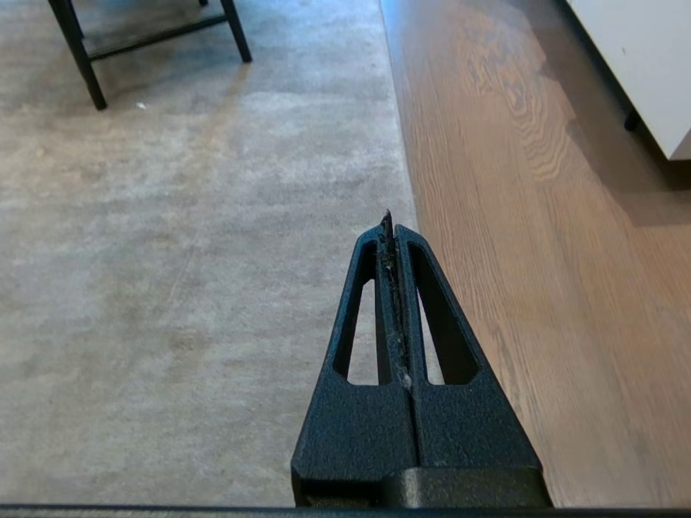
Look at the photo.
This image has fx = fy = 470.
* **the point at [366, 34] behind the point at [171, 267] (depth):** 17 inches
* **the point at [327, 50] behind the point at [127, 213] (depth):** 13 inches
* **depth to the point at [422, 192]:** 39 inches
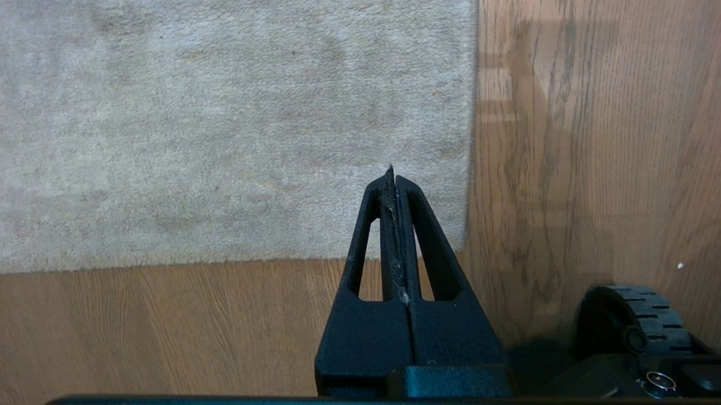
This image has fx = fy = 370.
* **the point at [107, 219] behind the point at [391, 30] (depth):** 4 inches
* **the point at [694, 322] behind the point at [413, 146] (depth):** 3 inches
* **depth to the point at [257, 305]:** 22 inches
